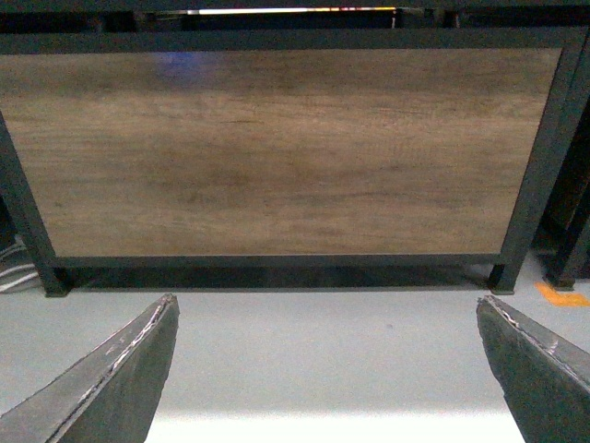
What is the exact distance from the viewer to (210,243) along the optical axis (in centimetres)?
78.1

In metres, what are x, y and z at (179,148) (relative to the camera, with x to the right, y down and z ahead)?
(-0.210, -0.141, 0.665)

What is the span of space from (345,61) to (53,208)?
2.069 ft

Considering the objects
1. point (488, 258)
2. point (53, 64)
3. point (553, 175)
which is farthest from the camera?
point (488, 258)

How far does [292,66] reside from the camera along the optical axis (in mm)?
592

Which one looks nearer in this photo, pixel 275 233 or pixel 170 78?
pixel 170 78

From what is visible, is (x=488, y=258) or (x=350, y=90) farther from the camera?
(x=488, y=258)

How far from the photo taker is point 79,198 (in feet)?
2.373

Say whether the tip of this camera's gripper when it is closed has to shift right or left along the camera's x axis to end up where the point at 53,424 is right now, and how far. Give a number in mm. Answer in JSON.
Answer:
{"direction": "left", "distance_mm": 47}

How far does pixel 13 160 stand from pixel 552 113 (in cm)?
97.7

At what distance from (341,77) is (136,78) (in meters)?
0.338

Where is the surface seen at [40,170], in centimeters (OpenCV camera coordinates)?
(-48.4, -10.6, 69.1)

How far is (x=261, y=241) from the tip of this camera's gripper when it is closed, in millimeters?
682

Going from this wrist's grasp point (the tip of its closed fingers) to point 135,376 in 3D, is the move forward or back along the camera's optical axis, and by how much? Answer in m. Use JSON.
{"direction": "back", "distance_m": 0.022}

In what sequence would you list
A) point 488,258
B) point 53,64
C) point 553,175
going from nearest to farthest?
point 53,64 < point 553,175 < point 488,258

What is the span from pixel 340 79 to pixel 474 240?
1.452 ft

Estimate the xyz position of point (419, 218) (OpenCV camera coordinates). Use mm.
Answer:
(253, -16, 742)

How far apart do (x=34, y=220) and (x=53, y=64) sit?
334mm

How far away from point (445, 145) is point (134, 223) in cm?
62.7

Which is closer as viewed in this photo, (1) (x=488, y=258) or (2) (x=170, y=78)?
(2) (x=170, y=78)

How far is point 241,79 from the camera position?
1.980 ft

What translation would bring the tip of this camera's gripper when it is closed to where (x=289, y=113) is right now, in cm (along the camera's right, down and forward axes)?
(-1.8, -21.6, 53.0)

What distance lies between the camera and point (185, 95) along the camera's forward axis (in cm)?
61.6

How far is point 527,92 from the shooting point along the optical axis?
0.614 meters

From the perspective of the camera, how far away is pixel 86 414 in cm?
6.3

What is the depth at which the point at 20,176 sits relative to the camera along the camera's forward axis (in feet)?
2.291

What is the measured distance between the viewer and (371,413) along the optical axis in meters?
0.619
